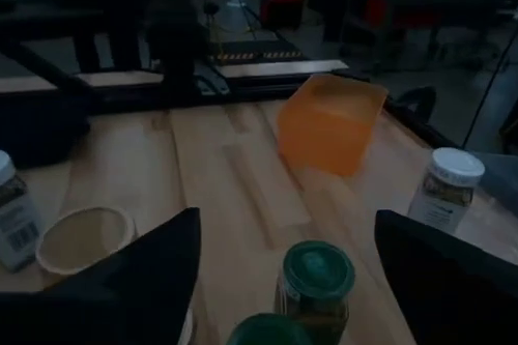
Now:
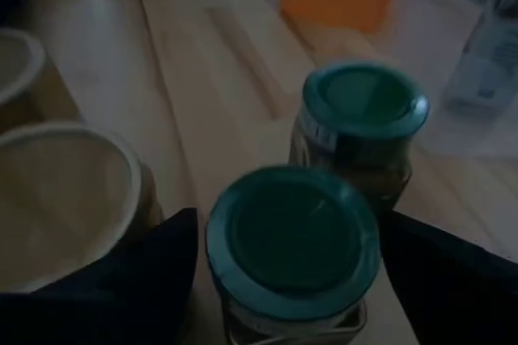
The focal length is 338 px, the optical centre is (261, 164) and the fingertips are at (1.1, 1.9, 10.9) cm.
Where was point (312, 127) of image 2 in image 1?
[286, 286]
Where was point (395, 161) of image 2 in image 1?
[338, 309]
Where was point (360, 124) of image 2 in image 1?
[313, 289]
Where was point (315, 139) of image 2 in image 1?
[289, 293]
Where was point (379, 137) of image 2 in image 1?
[324, 298]
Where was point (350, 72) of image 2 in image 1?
[311, 251]
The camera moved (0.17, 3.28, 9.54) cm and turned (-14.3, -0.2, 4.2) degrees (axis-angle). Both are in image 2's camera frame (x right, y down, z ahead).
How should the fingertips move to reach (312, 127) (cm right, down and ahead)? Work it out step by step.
Same point in image 1: (286, 286)
Lens distortion: small
With the camera's turn undone = (286, 286) rotated by (14.3, 0.2, -4.2) degrees = (291, 195)
Disparity in y = 195 − 127 = 68 px
Pixels from centre = 195 − 164 = 31 px
Depth = (focal length × move down − pixels from centre × move ahead) / disparity = (338 × 3.28 − 31 × 9.54) / 68 = (1108.64 − 295.74) / 68 = 812.9 / 68 = 12.0 cm
Right of the camera = (x − centre x) × depth / focal length = (312 − 261) × 12.0 / 338 = 1.8 cm
Down from the camera = (y − centre y) × depth / focal length = (127 − 164) × 12.0 / 338 = -1.3 cm
Offset = (right, down, depth) − fingertips = (1.8, -1.3, 12.0) − (1.1, 1.9, 10.9) = (0.7, -3.2, 1.1) cm
Between the fingers? no
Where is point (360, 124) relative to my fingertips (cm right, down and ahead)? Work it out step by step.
Same point in image 1: (313, 289)
Lens distortion: small
With the camera's turn undone = (313, 289) rotated by (14.3, 0.2, -4.2) degrees = (317, 196)
Disparity in y = 196 − 124 = 72 px
Pixels from centre = 196 − 164 = 32 px
Depth = (focal length × move down − pixels from centre × move ahead) / disparity = (338 × 3.28 − 32 × 9.54) / 72 = (1108.64 − 305.28) / 72 = 803.36 / 72 = 11.2 cm
Right of the camera = (x − centre x) × depth / focal length = (360 − 261) × 11.2 / 338 = 3.3 cm
Down from the camera = (y − centre y) × depth / focal length = (124 − 164) × 11.2 / 338 = -1.3 cm
Offset = (right, down, depth) − fingertips = (3.3, -1.3, 11.2) − (1.1, 1.9, 10.9) = (2.2, -3.2, 0.3) cm
Between the fingers? no
